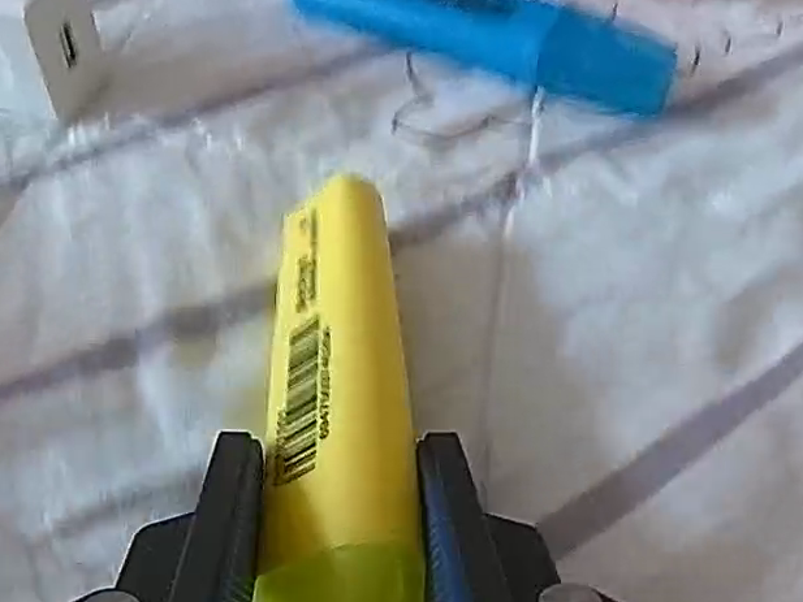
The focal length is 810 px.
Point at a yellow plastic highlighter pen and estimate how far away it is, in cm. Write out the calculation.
Pixel: (340, 358)
Edges: (265, 482), (416, 473)
Span in pixels = sqrt((416 - 265)^2 + (482 - 473)^2) = 151 px
Real span ≈ 2.1 cm
Depth = focal length * real span / span in pixels = 810 * 2.1 / 151 = 11.3 cm
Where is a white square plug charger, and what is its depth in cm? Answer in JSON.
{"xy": [8, 39], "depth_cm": 17.0}
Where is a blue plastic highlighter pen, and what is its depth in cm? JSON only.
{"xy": [478, 26], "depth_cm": 18.0}
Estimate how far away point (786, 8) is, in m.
0.203
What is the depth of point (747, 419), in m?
0.120
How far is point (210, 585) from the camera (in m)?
0.079
